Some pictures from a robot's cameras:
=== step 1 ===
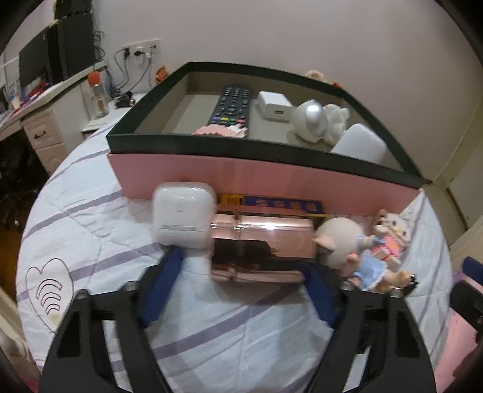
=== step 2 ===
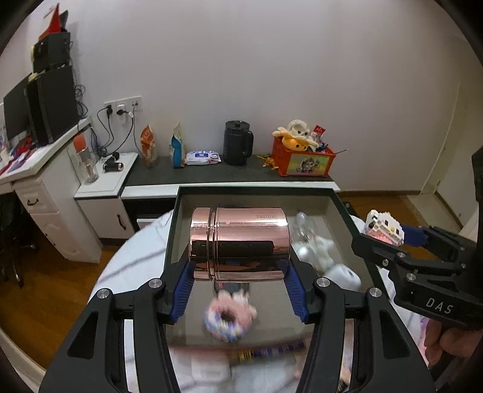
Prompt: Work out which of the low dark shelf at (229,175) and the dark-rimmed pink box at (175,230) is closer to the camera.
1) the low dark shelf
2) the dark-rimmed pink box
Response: 2)

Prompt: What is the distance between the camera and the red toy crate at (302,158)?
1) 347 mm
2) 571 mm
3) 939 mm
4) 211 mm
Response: 3)

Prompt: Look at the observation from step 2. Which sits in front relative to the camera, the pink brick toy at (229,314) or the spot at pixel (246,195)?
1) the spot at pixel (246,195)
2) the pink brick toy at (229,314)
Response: 2)

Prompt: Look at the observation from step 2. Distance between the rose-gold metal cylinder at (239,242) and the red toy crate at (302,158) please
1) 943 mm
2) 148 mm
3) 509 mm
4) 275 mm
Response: 1)

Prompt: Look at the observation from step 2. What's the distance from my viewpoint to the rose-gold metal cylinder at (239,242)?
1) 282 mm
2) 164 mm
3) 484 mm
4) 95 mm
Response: 4)

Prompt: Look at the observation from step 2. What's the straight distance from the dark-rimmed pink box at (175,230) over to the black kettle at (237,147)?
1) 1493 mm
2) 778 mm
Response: 2)

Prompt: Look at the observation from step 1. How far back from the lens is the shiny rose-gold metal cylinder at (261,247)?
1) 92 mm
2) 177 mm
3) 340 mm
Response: 1)

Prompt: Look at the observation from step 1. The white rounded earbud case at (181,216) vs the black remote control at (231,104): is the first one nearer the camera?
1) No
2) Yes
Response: 2)

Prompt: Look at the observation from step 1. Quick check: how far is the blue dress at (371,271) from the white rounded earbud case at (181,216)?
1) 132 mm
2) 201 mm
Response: 1)

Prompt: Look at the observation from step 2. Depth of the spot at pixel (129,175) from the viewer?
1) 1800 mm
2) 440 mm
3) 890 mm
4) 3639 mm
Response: 3)

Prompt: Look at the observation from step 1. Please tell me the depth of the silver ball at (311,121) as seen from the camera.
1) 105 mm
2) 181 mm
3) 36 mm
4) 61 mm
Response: 2)

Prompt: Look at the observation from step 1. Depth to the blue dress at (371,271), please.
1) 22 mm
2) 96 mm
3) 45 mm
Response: 2)

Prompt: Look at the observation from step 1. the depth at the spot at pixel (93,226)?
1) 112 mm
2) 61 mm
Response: 1)

